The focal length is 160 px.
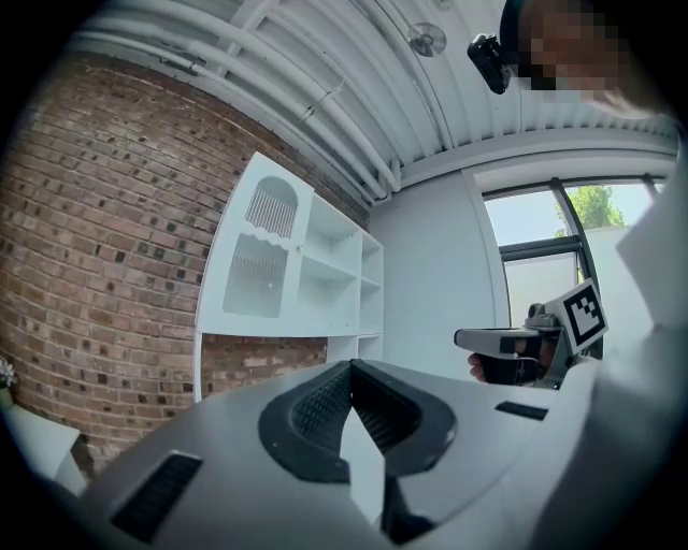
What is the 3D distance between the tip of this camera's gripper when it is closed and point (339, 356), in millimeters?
876

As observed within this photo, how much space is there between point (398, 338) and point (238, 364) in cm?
113.2

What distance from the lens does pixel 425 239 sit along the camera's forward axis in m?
1.325

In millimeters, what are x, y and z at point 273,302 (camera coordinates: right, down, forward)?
(-241, 89, 506)

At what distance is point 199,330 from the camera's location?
12.58 inches

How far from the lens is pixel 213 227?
0.605m

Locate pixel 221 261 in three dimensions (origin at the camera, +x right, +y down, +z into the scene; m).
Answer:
(-0.349, -0.039, 0.389)

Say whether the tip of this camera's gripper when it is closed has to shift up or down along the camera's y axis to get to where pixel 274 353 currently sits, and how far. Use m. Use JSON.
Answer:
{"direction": "down", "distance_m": 0.362}

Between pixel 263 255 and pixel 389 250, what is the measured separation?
1.234m

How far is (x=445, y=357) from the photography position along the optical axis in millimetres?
1006

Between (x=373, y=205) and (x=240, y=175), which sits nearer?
(x=240, y=175)

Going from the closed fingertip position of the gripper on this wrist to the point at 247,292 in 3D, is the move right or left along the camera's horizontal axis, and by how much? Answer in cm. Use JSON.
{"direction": "left", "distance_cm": 31.0}

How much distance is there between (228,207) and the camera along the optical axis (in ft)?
1.354

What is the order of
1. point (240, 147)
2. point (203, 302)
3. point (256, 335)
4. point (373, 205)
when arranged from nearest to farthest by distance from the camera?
point (203, 302), point (256, 335), point (240, 147), point (373, 205)

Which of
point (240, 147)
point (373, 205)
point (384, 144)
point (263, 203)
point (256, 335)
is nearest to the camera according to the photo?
point (256, 335)

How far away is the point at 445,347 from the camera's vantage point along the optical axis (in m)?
1.025

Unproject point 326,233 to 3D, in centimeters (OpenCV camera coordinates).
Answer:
(-13.5, -27.9, 105.6)

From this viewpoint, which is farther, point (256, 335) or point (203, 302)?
point (256, 335)

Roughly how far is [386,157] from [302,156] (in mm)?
876

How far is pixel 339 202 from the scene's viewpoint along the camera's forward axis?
1.390 metres

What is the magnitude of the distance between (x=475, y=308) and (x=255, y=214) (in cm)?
139.5

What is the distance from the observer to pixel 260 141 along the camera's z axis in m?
0.814

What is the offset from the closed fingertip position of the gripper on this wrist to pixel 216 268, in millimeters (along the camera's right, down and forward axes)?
(-364, -74, 266)

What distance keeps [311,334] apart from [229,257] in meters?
0.392

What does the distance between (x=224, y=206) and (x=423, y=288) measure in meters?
1.422

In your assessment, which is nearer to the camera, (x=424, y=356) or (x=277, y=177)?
(x=277, y=177)

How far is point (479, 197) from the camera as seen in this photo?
109.0 centimetres
